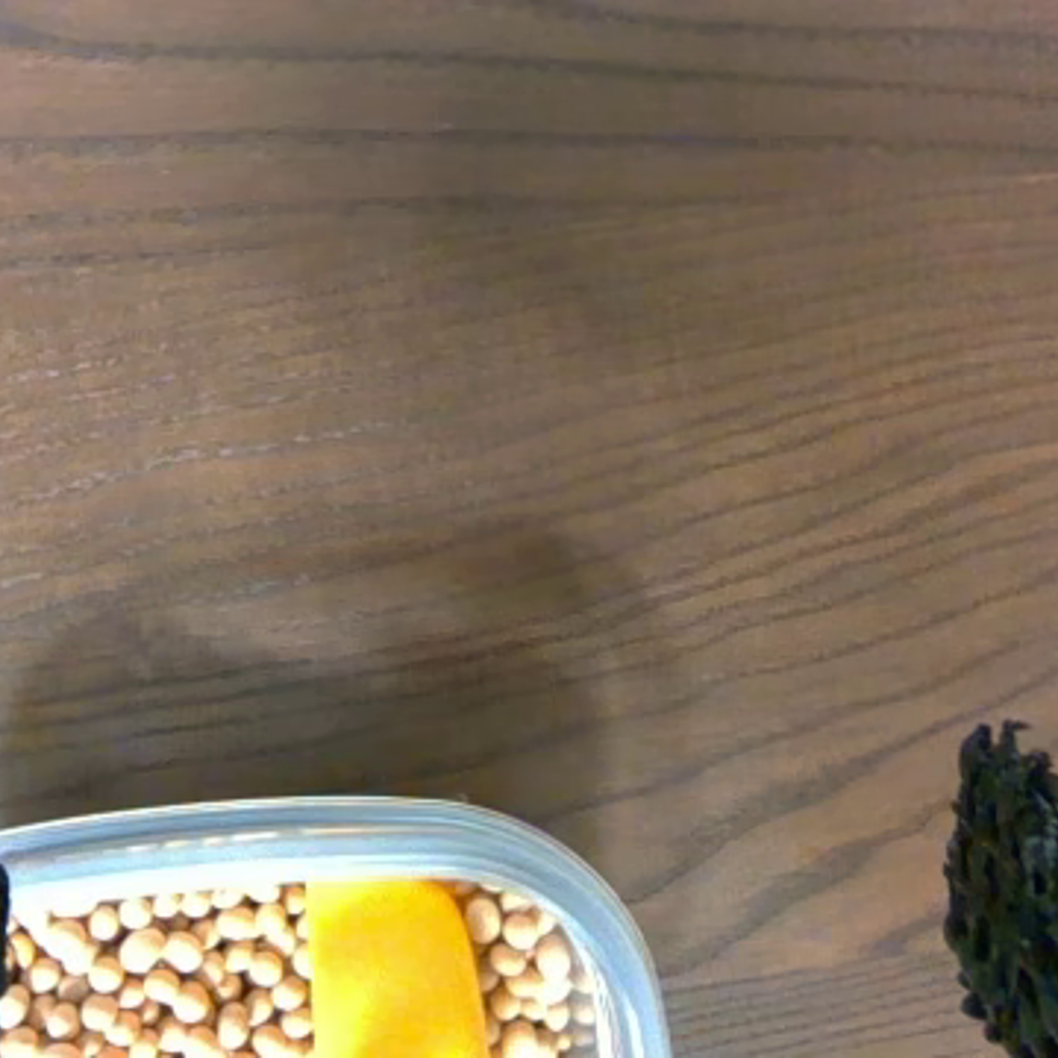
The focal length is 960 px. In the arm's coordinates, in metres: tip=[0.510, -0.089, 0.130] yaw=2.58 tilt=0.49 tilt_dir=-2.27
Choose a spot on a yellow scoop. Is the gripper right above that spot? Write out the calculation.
Yellow scoop: pixel (392, 956)
Spot straight below the gripper: (410, 699)
Error right in the picture ≈ -0.004 m
Error up in the picture ≈ -0.038 m
Picture right, in the arm's axes = (cos(yaw), sin(yaw)) = (cos(2.58), sin(2.58)) = (-0.846, 0.533)
Picture up, in the arm's axes = (-sin(yaw), cos(yaw)) = (-0.533, -0.846)
Move = error right × picture right + error up × picture up = -0.004 × (-0.846, 0.533) + (-0.038) × (-0.533, -0.846) = (0.024, 0.030) m
Target = tip + move = (0.510, -0.089) + (0.024, 0.030) = (0.534, -0.059) m
Distance to move = √(0.024² + 0.030²) = 0.038 m
Lined up (within 0.02 m)? 0.038 ≥ 0.02, so no
